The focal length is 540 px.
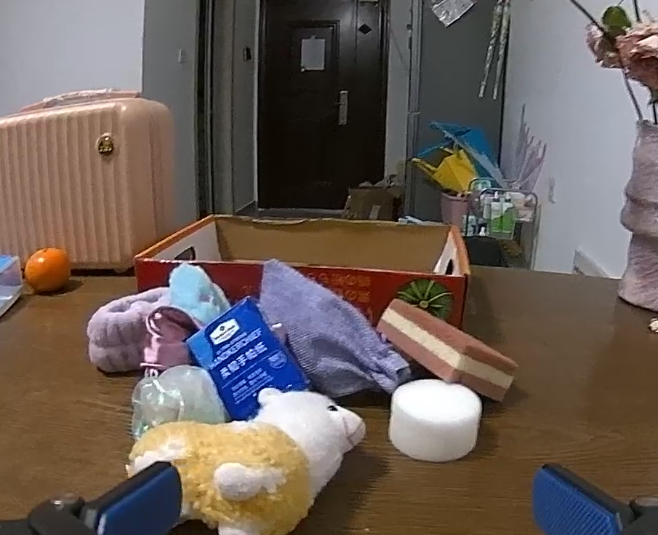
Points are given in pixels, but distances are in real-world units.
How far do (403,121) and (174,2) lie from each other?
7.973 ft

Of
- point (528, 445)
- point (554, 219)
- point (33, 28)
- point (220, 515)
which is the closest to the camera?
point (220, 515)

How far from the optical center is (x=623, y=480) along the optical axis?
29.4 cm

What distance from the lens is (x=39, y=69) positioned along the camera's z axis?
8.938ft

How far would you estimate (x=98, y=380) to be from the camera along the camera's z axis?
0.42 meters

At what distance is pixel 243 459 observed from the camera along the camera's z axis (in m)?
0.24

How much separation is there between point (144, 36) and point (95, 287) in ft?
8.19

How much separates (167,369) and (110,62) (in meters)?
2.89

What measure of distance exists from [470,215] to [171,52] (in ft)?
6.73

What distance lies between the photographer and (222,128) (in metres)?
4.09

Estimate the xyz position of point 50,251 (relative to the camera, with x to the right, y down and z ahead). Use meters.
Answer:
(-0.362, -0.030, 0.641)

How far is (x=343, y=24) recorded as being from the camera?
4569 mm

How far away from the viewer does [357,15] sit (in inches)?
178.30

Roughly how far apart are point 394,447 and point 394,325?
0.359ft

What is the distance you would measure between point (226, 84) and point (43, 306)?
3.79 meters

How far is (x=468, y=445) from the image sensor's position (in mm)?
327

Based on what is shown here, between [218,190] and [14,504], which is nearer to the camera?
[14,504]

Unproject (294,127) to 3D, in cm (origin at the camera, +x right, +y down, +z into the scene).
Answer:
(-32.7, -129.1, 488.7)

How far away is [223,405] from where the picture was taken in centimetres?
32.3

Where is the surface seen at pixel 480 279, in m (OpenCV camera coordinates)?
(0.198, 0.014, 0.695)

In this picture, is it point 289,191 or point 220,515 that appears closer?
point 220,515

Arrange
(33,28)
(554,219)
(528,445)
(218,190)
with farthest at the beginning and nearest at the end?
1. (218,190)
2. (33,28)
3. (554,219)
4. (528,445)

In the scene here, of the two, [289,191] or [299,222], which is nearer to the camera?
[299,222]
